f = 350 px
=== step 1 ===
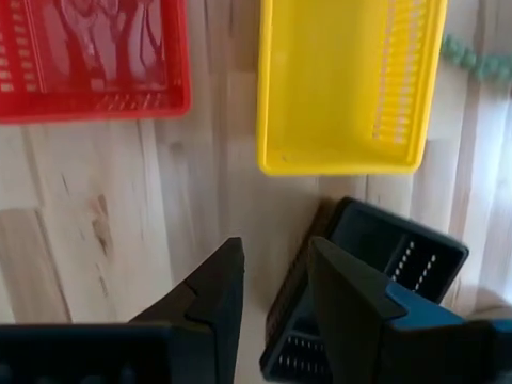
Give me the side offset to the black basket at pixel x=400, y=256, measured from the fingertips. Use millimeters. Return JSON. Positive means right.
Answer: {"right_mm": 129}
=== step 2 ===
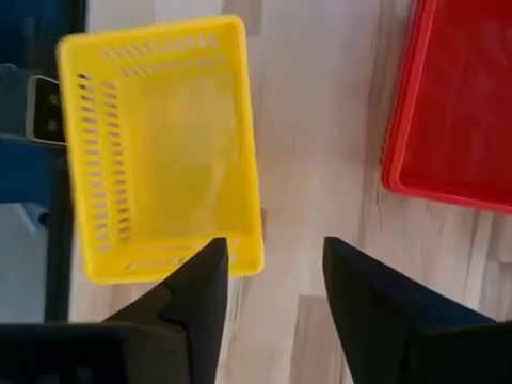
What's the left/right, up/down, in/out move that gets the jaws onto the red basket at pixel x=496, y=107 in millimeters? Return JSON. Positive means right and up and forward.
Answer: {"right_mm": 169, "up_mm": 27, "forward_mm": 157}
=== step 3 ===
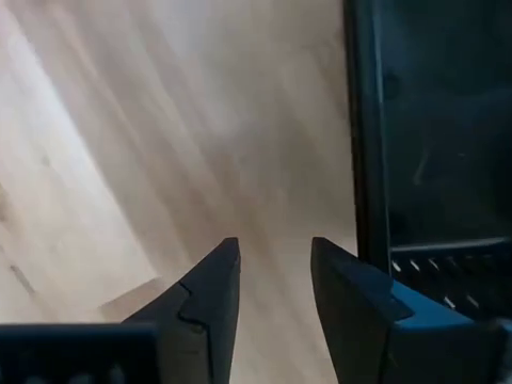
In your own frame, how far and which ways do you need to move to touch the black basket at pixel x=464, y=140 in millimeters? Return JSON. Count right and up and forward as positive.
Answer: {"right_mm": 82, "up_mm": 25, "forward_mm": 49}
